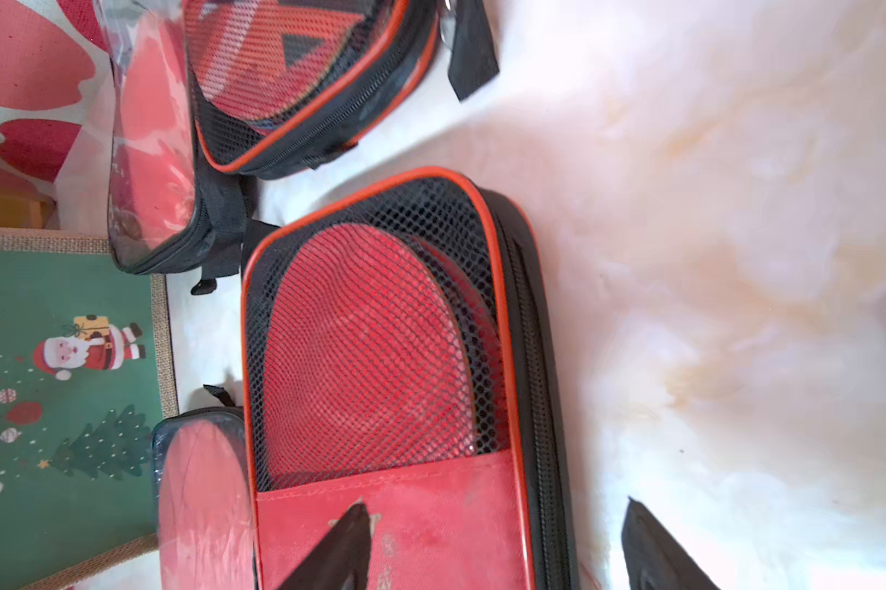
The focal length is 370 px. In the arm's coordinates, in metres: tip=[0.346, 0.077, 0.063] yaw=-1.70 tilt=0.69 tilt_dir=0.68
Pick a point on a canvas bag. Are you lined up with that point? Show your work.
Canvas bag: pixel (60, 397)
Spot straight below the gripper: (524, 498)
Gap right in the picture ≈ -0.382 m
Gap up in the picture ≈ -0.008 m (measured in the arm's xy plane; from this camera angle, the point appears above the landing spot)
Picture right, in the arm's axes = (cos(yaw), sin(yaw)) = (cos(-1.70), sin(-1.70)) = (-0.129, -0.992)
Picture up, in the arm's axes = (-sin(yaw), cos(yaw)) = (0.992, -0.129)
Move = gap right × picture right + gap up × picture up = -0.382 × (-0.129, -0.992) + (-0.008) × (0.992, -0.129) = (0.041, 0.380) m
Target = tip + move = (0.346, 0.077) + (0.041, 0.380) = (0.387, 0.457) m
Distance to move = √(0.041² + 0.380²) = 0.382 m
Lined up (within 0.02 m)? 0.382 ≥ 0.02, so no
